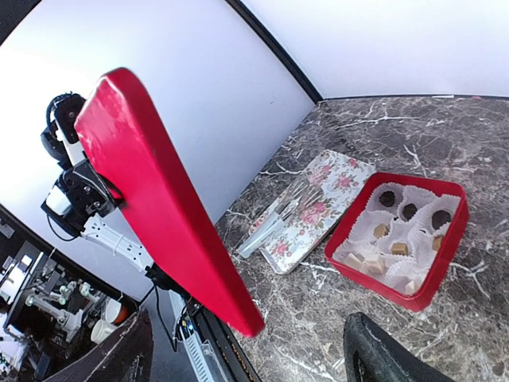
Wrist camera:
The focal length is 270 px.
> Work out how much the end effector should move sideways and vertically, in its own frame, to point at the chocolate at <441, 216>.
Move 29 centimeters right and 9 centimeters down.
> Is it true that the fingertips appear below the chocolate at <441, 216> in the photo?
Yep.
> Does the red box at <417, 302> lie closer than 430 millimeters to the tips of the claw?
Yep
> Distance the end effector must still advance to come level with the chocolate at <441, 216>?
Roughly 23 centimeters.
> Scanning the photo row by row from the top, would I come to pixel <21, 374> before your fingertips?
Nope.
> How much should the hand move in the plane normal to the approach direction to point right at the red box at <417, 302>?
You'd move 21 centimeters right and 16 centimeters down.
